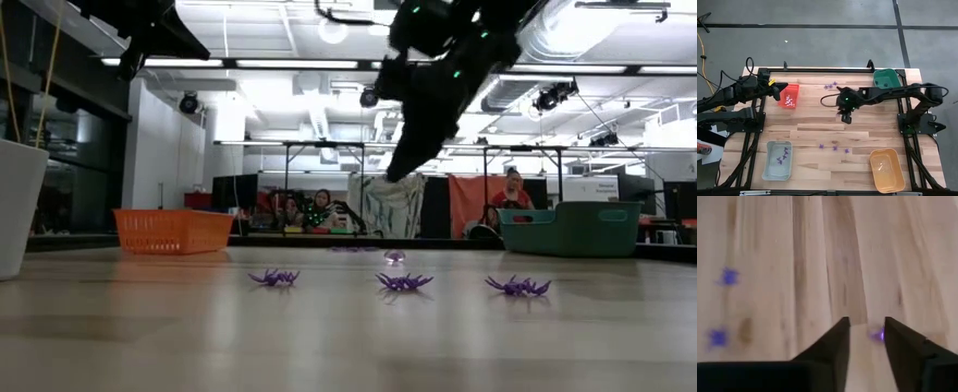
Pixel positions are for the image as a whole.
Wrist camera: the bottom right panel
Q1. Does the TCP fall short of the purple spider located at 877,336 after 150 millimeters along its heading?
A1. nope

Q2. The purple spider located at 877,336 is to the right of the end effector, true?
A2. yep

